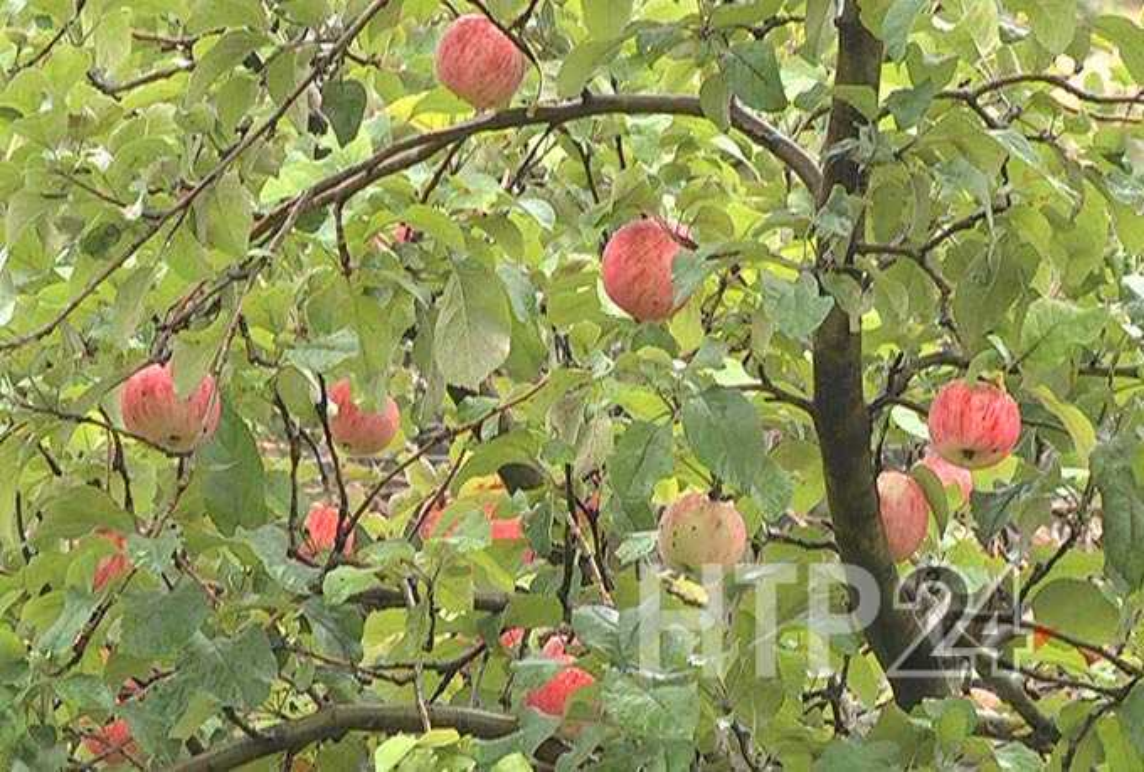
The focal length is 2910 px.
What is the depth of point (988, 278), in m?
1.90
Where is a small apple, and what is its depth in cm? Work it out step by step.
Position in the image: (643, 268)
Endpoints: (640, 320), (646, 219)
Apparent size = √((646 - 640)² + (320 - 219)²) = 101 px
Real size ≈ 6.9 cm
Distance = focal length × real size / apparent size = 2910 × 6.9 / 101 = 198.8 cm
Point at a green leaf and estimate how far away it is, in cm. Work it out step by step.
Position in the image: (736, 446)
Endpoints: (697, 396), (781, 510)
Apparent size = √((781 - 697)² + (510 - 396)²) = 142 px
Real size ≈ 8.9 cm
Distance = focal length × real size / apparent size = 2910 × 8.9 / 142 = 182.4 cm
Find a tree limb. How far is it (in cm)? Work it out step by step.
Position in the image: (544, 115)
Endpoints: (256, 226), (791, 140)
Apparent size = √((791 - 256)² + (226 - 140)²) = 542 px
Real size ≈ 36.2 cm
Distance = focal length × real size / apparent size = 2910 × 36.2 / 542 = 194.4 cm
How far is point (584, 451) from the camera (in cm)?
201.7
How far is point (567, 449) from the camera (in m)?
1.97
